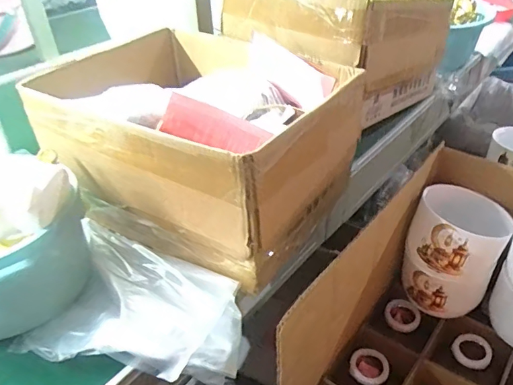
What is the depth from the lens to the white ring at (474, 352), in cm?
68.8
